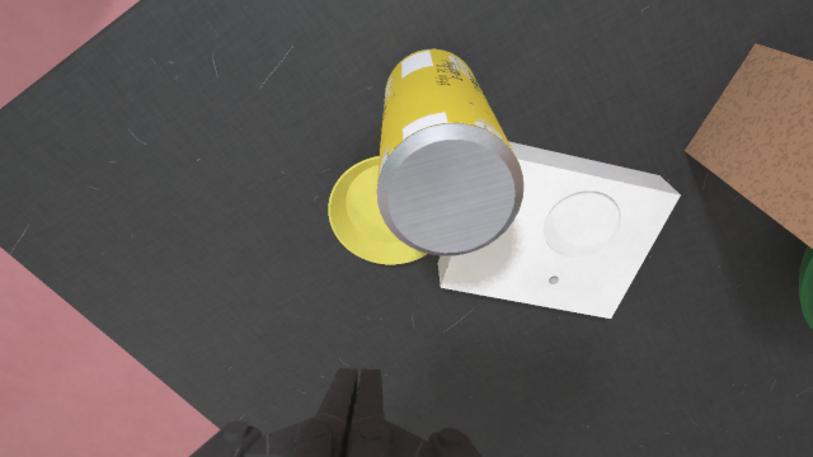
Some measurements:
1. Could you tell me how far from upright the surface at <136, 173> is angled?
About 90 deg
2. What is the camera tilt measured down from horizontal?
About 60 deg
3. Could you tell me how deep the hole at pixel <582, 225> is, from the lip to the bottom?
About 0.005 metres
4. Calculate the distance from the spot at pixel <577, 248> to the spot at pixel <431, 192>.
About 0.177 metres
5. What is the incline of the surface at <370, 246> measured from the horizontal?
About 52 deg
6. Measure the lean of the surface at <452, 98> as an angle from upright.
About 0 deg
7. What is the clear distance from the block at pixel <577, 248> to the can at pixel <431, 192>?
About 0.012 metres
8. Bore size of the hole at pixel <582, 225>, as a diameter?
About 0.047 metres
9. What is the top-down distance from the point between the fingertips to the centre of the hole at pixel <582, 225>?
About 0.129 metres
